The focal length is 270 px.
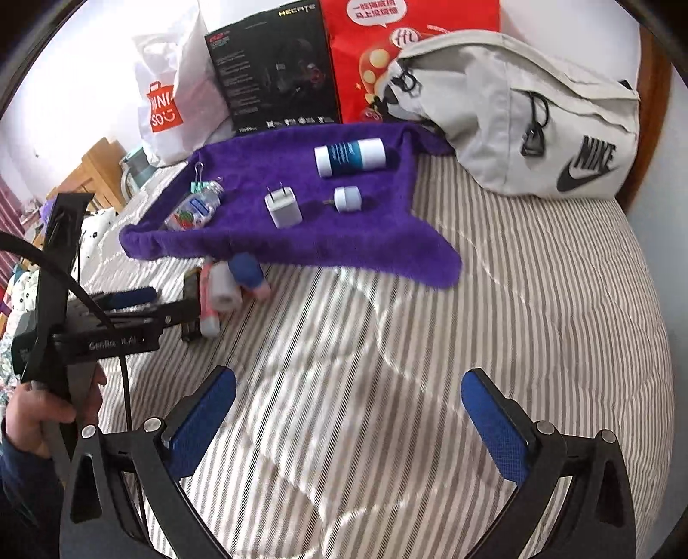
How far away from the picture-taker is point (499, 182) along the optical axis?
0.754 ft

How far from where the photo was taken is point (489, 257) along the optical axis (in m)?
0.21

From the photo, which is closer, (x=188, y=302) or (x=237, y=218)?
(x=188, y=302)

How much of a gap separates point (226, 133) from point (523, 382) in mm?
577

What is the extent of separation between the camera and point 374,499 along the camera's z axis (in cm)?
12.5

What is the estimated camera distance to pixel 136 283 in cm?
25.3

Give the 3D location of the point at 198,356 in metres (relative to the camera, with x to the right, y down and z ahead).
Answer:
(-0.126, 0.054, 0.191)

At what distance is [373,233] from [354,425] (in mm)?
130

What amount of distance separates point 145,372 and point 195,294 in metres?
0.09

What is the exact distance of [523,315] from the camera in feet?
0.57

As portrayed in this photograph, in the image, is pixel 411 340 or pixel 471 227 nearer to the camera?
pixel 411 340

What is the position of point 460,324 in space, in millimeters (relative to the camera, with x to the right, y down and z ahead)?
(80, 23, 178)

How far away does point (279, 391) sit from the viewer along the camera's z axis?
0.555ft

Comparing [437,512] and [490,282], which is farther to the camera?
[490,282]

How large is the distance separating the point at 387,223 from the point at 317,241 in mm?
54

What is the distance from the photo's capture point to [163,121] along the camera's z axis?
31.6cm

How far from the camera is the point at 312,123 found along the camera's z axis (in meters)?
0.37

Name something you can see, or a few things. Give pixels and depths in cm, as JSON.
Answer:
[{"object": "white charger plug", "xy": [282, 208], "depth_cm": 22.8}, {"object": "small white cap", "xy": [346, 198], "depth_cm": 23.2}, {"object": "purple towel", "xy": [353, 248], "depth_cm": 19.3}, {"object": "grey Nike bag", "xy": [536, 120], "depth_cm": 15.9}, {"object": "blue-and-white tube", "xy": [351, 158], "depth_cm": 25.8}]
